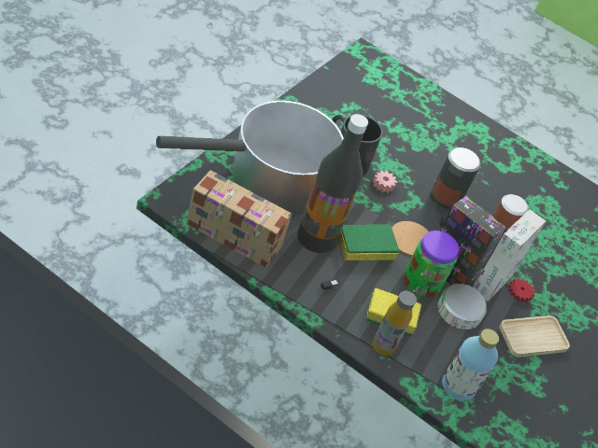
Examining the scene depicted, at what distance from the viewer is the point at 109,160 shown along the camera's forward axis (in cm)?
271.7

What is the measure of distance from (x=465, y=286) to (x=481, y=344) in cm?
23.1

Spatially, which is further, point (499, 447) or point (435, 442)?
point (435, 442)

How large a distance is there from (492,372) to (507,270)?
0.623ft

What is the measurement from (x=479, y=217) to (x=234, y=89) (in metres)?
1.48

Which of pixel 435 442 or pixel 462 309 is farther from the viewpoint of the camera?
pixel 435 442

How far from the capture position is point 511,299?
1.83 m

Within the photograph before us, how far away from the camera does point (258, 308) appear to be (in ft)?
8.15

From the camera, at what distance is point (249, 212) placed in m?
1.69

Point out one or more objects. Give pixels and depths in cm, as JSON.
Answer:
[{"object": "pot", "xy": [278, 146], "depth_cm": 195.9}, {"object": "jar", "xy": [431, 263], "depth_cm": 171.3}]

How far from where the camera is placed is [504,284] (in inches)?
72.48

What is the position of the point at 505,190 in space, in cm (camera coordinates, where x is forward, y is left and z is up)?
(203.3, -43.6, 7.0)

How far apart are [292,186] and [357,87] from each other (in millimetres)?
465

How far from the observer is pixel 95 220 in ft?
8.40

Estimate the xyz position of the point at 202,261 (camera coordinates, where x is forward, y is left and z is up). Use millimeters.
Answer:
(2547, 255, -100)

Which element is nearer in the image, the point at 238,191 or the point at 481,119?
the point at 238,191

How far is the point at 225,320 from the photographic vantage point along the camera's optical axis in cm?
243.7

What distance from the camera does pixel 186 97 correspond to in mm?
2963
